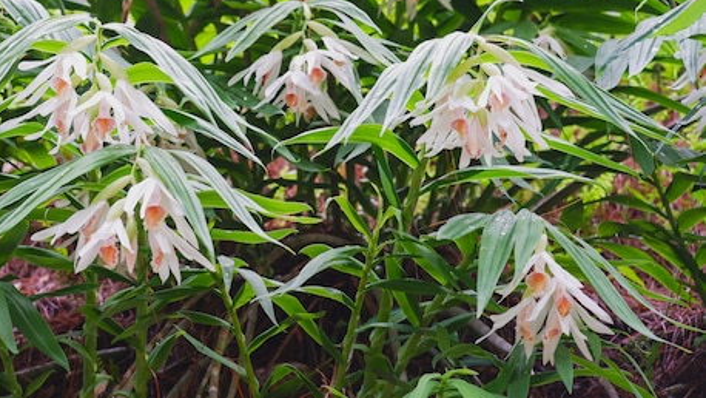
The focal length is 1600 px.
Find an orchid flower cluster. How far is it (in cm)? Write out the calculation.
Pixel: (90, 102)
Edge pixels: (20, 67), (182, 134)
Span in pixels = √((182 − 20)² + (134 − 67)²) = 175 px
True span ≈ 13.5 cm
Distance = focal length × true span / span in pixels = 1600 × 13.5 / 175 = 123.4 cm
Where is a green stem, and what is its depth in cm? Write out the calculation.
Pixel: (355, 313)
Edge pixels: (335, 394), (379, 218)
Span in pixels = √((379 − 335)² + (394 − 218)²) = 181 px
True span ≈ 15.3 cm
Distance = focal length × true span / span in pixels = 1600 × 15.3 / 181 = 135.2 cm
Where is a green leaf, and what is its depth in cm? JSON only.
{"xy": [39, 192], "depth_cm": 116.4}
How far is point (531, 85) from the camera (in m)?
1.196
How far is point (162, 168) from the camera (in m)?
1.178
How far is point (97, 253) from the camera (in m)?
1.188
